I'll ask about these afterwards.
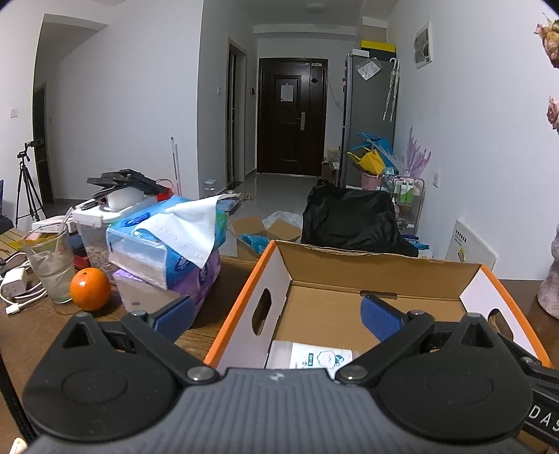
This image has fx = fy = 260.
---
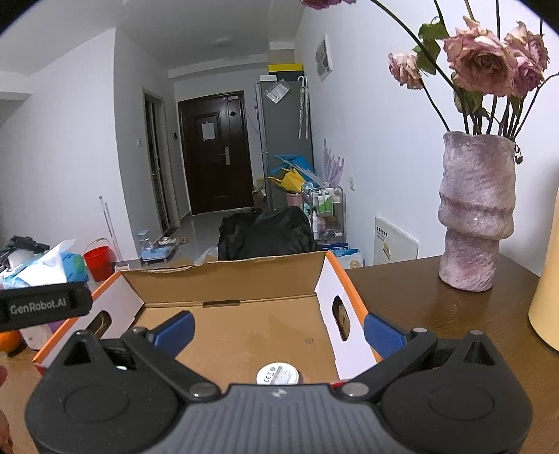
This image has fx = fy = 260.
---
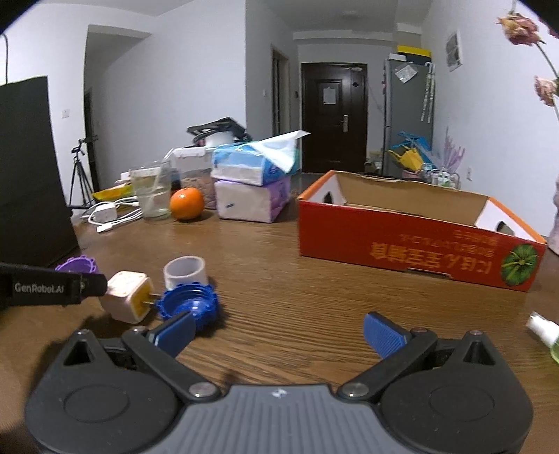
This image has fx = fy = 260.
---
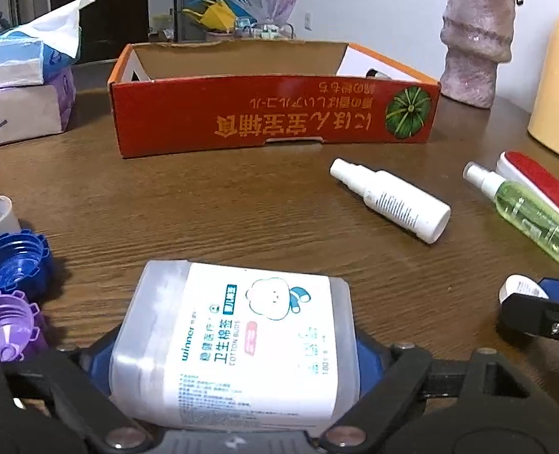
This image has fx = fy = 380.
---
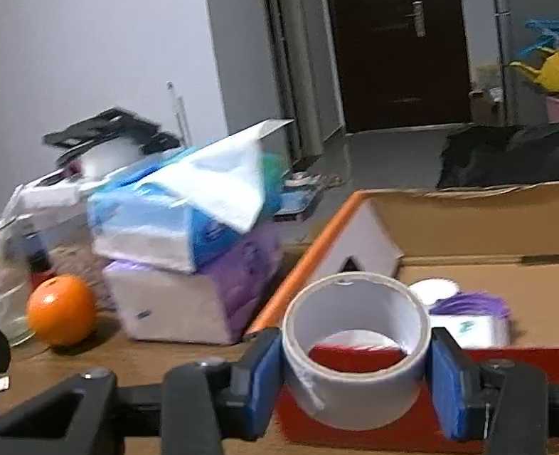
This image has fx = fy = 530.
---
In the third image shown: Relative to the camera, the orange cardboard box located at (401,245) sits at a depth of twenty-seven centimetres.
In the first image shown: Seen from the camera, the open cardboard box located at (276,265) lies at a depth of thirty-five centimetres.
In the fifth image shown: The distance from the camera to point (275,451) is twenty-eight centimetres.
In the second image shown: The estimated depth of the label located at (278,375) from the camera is twenty-three centimetres.
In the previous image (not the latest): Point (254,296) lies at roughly thirteen centimetres from the camera.
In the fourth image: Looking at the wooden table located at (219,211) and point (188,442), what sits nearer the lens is point (188,442).
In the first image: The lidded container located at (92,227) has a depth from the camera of thirty-one centimetres.
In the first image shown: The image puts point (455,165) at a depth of one hundred twenty-two centimetres.
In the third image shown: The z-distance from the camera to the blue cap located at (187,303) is twenty-three centimetres.
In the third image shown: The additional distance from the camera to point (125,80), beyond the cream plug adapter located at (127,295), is two hundred thirty-four centimetres.
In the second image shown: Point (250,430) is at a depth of four centimetres.
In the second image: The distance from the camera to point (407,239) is one hundred three centimetres.
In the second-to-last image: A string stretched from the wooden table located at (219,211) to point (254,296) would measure fourteen centimetres.
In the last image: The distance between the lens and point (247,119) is three hundred centimetres.
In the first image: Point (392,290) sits thirty-six centimetres from the camera.
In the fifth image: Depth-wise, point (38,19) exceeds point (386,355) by two hundred sixty-four centimetres.
